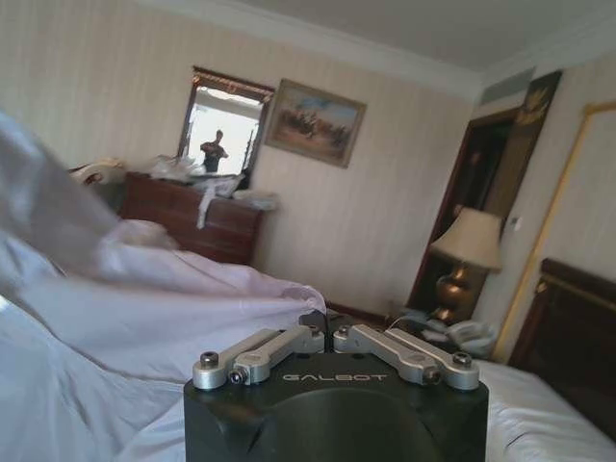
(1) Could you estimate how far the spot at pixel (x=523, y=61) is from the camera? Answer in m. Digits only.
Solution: 2.72
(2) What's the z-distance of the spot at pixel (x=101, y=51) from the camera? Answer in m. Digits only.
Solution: 3.38
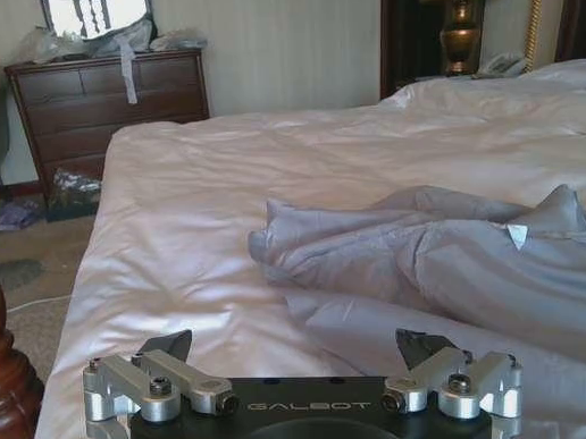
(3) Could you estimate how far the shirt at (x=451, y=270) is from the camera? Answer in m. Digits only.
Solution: 0.42
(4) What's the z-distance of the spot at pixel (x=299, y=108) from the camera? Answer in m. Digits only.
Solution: 3.77
